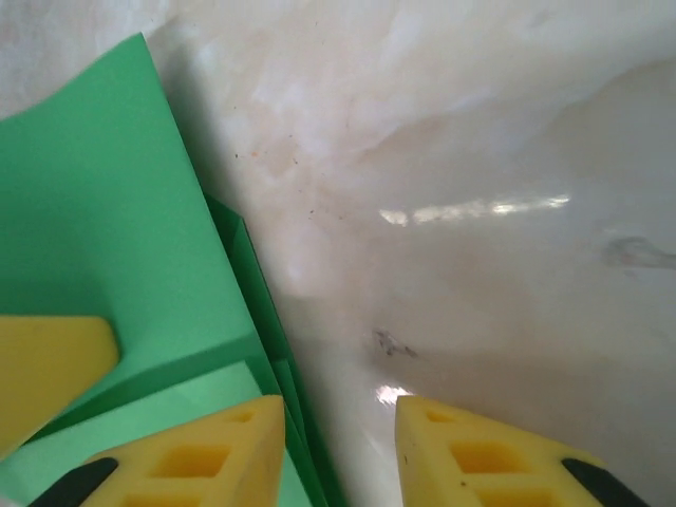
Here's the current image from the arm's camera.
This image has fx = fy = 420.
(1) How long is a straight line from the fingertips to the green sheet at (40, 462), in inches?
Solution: 3.4
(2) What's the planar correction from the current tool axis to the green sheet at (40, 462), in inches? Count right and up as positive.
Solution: (-3.2, -1.0)
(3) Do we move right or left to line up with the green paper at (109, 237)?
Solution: left
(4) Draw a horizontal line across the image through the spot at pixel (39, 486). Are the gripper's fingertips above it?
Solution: yes
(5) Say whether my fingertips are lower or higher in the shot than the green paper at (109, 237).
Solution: lower
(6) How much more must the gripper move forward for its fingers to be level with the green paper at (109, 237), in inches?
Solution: 1.6
